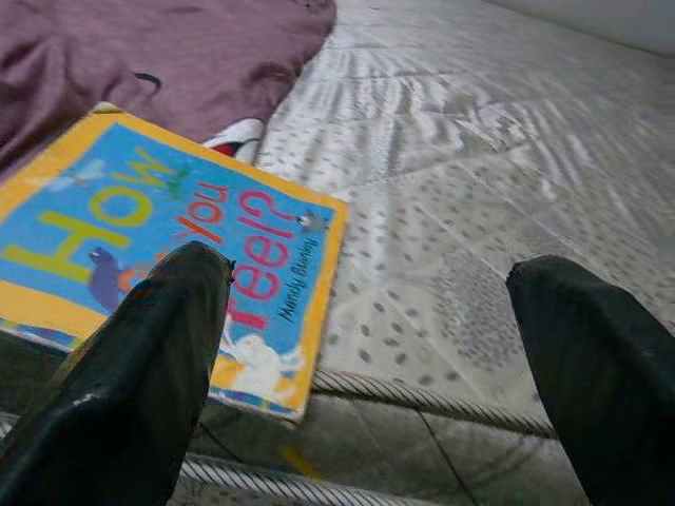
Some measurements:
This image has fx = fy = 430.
I want to know how far the spot at (404, 421) is from the camera.
That's 235 mm.

I'd like the distance from the camera to the spot at (115, 232).
About 239 mm from the camera.

Tell me how far into the scene the spot at (259, 399) sits, measured from the camera.
Depth: 207 mm.

Can you estimate how far the spot at (404, 421) is from the spot at (259, 399)?
Just about 82 mm.

distance from the spot at (115, 232) to the spot at (170, 76)?
209 mm

What's the depth of the spot at (322, 95) in this frame?
Close to 496 mm.

Estimate, in the real 3D scene, the distance from the spot at (266, 248) to the spot at (322, 95).
Roughly 287 mm in a straight line.

What is the depth value of the spot at (639, 247)?
It's about 423 mm away.

